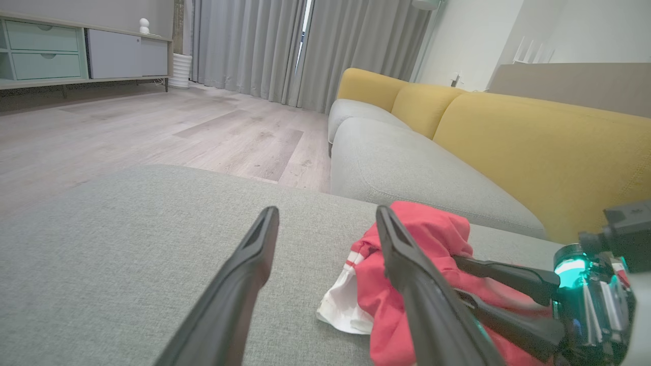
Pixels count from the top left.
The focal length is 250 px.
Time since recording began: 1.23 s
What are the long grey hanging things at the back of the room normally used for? Covering a window
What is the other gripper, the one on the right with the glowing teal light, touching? A red and white cloth
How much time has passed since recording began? 1.23 s
Please report the distance between the lens and the garment located at <432, 234>. Give it in metres. 0.21
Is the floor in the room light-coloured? Yes, the floor is a light wood colour.
Is point <158, 62> set back farther from the camera than point <352, 225>? yes
does point <59, 72> sit closer to the lens than point <293, 40> does yes
